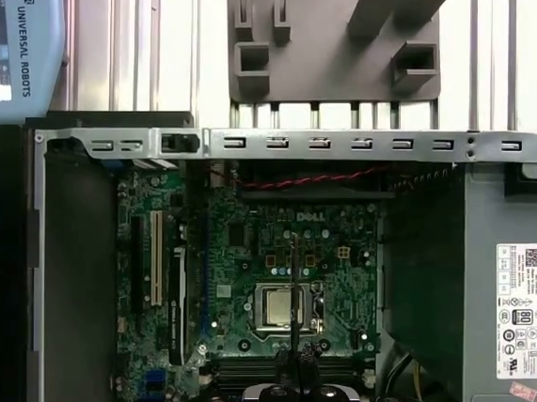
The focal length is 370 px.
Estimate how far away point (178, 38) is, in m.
0.36
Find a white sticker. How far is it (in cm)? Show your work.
Position in the image: (533, 327)
Endpoints: (533, 244), (533, 378)
Apparent size = 378 - 244 = 134 px
Actual size ≈ 7.6 cm
Depth = focal length · actual size / apparent size = 370 · 7.6 / 134 = 21.0 cm
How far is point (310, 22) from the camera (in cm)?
36.0
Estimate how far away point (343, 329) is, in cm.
35.2
